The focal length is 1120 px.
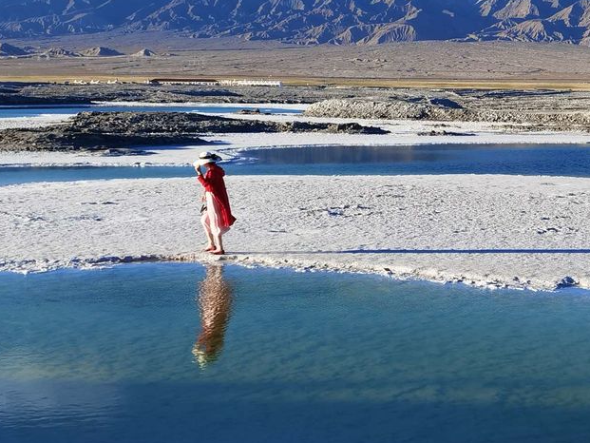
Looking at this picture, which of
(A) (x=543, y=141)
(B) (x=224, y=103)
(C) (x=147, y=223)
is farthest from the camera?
(B) (x=224, y=103)

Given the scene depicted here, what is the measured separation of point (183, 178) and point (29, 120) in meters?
22.4

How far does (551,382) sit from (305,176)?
49.8ft

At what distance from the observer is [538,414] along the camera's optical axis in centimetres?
844

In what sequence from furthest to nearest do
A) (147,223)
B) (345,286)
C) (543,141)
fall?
(543,141)
(147,223)
(345,286)

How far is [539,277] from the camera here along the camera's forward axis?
13.0 m

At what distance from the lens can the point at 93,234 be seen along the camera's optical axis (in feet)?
52.8

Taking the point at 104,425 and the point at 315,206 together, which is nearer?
the point at 104,425

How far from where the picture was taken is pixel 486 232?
15.9 meters

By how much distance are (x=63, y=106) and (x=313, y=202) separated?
3928 centimetres

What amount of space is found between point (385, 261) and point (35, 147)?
18926 mm

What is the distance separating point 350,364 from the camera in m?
9.79

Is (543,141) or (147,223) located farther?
(543,141)

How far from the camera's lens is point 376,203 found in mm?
18810

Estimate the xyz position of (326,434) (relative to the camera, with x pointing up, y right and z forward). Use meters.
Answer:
(-1.52, 0.23, 8.03)

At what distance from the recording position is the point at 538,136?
38283 millimetres

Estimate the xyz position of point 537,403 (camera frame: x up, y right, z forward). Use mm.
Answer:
(-1427, 1904, 8684)

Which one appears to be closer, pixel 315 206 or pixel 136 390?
pixel 136 390

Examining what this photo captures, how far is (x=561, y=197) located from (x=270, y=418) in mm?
12401

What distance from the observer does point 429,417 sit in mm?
8397

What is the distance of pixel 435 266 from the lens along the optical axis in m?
13.6

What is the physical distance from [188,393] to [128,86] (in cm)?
7309

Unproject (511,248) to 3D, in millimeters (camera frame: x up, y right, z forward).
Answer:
(-361, 2881, 14668)
